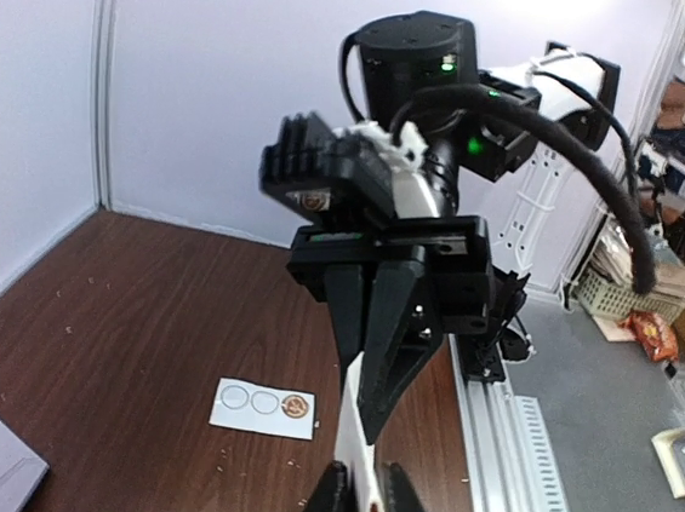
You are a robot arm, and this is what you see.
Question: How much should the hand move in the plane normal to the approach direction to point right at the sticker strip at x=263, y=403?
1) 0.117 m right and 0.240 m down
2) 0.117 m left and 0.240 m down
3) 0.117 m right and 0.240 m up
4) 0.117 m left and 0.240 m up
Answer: 2) 0.117 m left and 0.240 m down

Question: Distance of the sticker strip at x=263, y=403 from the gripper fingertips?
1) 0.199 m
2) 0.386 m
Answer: 2) 0.386 m

